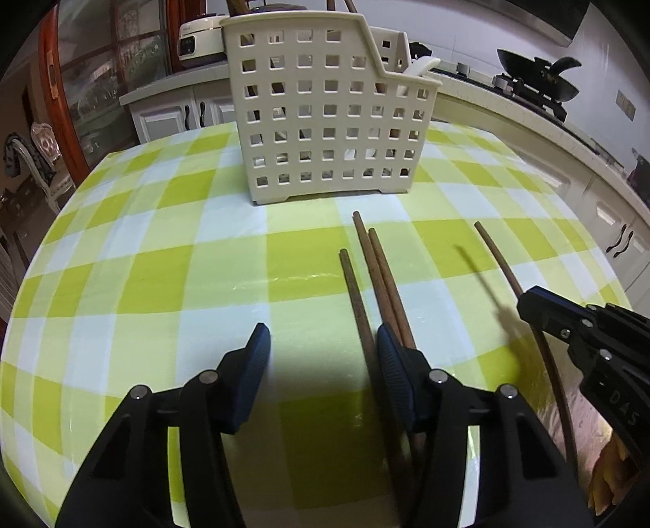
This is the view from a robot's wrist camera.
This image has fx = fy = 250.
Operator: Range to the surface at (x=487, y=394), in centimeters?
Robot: approximately 7 cm
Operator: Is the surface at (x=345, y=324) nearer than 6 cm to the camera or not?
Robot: no
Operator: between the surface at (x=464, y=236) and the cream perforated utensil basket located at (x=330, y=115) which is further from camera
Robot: the surface at (x=464, y=236)
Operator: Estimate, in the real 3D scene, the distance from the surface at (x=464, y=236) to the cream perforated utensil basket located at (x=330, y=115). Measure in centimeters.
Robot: approximately 14 cm
